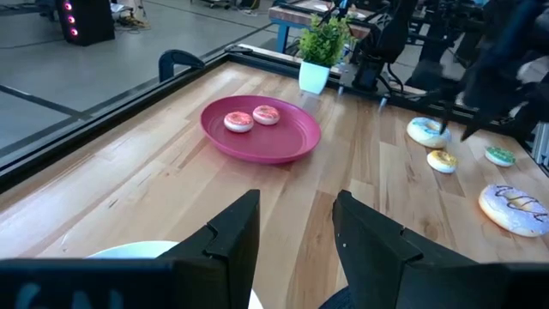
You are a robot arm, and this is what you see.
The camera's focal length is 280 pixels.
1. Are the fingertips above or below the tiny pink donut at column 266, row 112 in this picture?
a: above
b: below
b
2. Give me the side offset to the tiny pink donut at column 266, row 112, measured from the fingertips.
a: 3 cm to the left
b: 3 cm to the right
a
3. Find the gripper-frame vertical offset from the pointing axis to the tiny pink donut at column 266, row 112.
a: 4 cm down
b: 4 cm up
a
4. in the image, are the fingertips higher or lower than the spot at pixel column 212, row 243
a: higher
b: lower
a
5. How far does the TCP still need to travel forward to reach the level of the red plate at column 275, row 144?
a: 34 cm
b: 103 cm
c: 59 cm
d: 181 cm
a
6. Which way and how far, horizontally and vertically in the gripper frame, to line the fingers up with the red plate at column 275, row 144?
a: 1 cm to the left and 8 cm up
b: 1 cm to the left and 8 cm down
b
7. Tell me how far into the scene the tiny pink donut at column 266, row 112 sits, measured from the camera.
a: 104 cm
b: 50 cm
b
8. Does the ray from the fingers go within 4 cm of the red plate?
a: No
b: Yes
a
